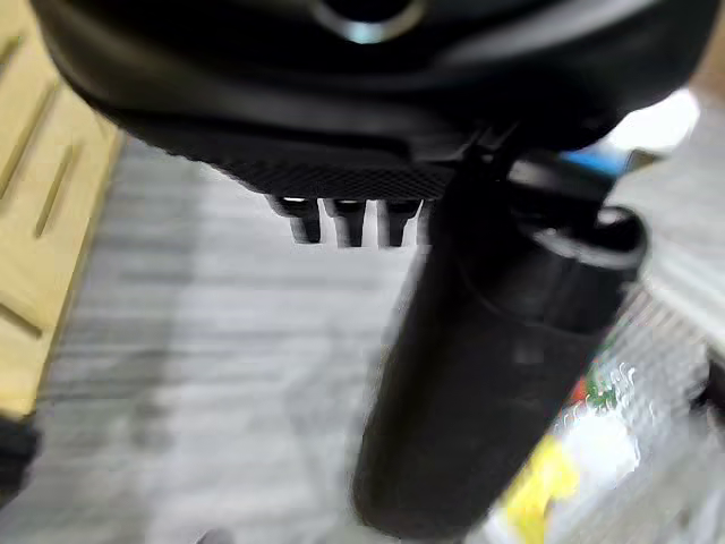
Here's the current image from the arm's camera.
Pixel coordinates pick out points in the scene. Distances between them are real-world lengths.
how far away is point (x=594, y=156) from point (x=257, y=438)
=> That's roughly 68.1 cm.
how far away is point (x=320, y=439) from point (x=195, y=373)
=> That's roughly 26.2 cm.
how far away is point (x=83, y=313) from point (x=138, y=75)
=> That's roughly 79.2 cm.
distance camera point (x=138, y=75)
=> 4.4 cm.
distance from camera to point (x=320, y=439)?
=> Its depth is about 63.9 cm.
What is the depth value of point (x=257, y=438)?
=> 61.4 cm or so.
